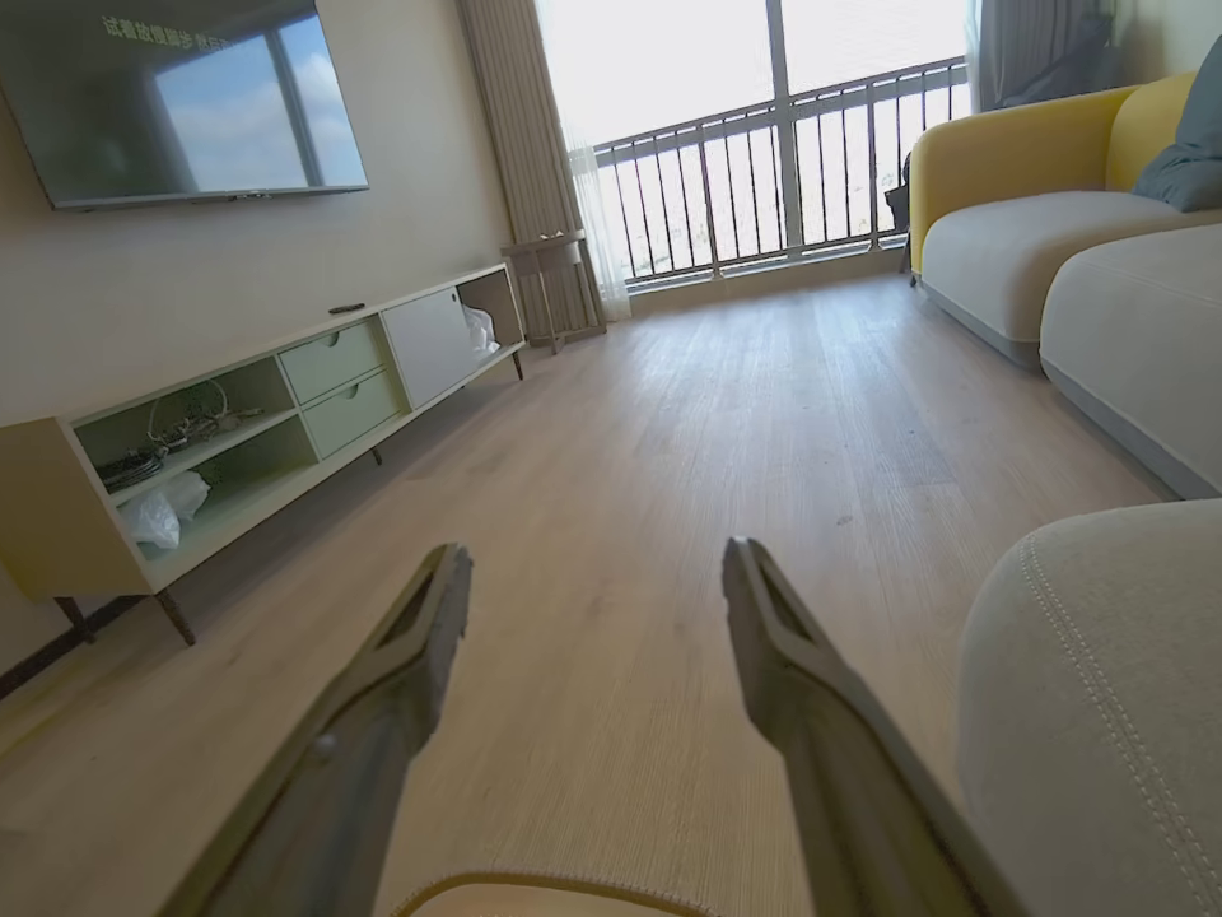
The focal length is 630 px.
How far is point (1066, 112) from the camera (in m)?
2.111
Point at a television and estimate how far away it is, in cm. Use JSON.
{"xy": [176, 97], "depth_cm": 160.0}
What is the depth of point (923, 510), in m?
1.152
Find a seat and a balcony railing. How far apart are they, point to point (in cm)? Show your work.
Seat: pixel (1002, 243), depth ≈ 161.4 cm
Balcony railing: pixel (719, 201), depth ≈ 357.1 cm
Difference in the image plane ≈ 95.9 cm
Depth difference = 357.1 - 161.4 = 195.7 cm
Total distance = √(difference in the image plane² + depth difference²) = √(95.9² + 195.7²) = 217.9 cm
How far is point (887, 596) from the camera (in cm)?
95.9
